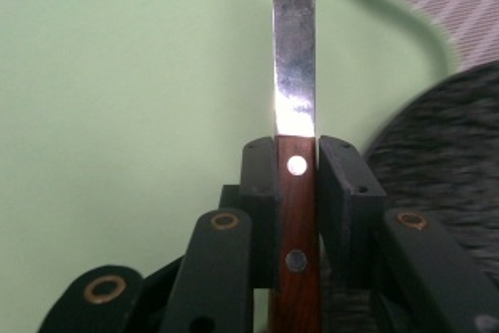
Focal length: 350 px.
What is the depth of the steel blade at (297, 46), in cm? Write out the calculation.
Actual size ≈ 1.1 cm
Endpoints: (275, 46), (314, 46)
Size in pixels = 314 - 275 = 39 px
Distance = focal length · actual size / size in pixels = 350 · 1.1 / 39 = 9.9 cm
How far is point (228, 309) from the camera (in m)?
0.05
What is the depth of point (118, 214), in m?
0.16
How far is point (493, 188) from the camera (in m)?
0.14
